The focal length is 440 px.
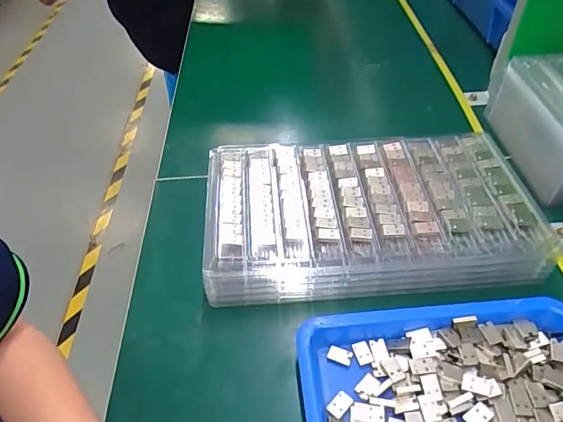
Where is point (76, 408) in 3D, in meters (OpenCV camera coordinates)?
(-0.129, 0.124, 0.272)

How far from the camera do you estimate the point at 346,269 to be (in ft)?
1.225

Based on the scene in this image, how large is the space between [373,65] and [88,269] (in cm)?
105.4

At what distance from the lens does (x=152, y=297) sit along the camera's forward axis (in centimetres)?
40.4

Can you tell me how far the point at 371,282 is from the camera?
386mm

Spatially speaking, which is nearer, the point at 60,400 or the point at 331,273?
the point at 60,400

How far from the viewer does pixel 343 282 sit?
0.382m

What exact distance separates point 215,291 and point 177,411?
0.099 meters

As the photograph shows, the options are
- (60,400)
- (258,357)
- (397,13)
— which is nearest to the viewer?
(60,400)

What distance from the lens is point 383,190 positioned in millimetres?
421

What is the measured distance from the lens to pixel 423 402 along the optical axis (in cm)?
31.7

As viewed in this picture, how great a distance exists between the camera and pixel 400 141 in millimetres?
463

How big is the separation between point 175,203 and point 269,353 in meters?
0.205

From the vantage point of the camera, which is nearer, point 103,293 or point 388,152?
point 388,152

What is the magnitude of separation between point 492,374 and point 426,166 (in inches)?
7.90

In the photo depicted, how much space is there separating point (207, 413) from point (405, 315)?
17.2 centimetres

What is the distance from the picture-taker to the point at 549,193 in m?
0.458

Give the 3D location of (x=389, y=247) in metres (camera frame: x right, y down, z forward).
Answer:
(0.093, 0.031, 0.384)

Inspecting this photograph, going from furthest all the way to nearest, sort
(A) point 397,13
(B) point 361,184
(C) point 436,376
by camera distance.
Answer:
1. (A) point 397,13
2. (B) point 361,184
3. (C) point 436,376

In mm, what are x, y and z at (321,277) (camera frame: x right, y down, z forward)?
(34, 56, 376)

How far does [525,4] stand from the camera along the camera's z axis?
1.633 ft

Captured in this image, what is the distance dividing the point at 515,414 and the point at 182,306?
0.267m
